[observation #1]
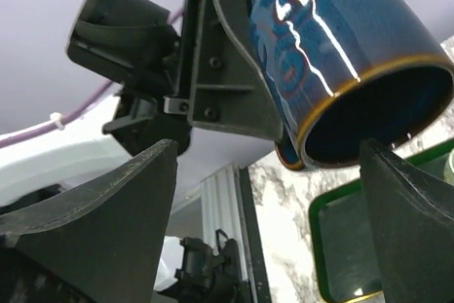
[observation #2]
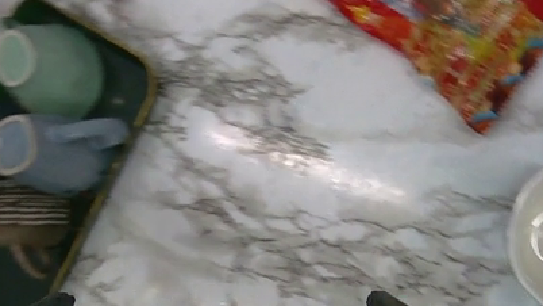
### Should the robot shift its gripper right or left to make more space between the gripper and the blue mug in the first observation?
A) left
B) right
A

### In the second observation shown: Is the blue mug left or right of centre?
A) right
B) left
B

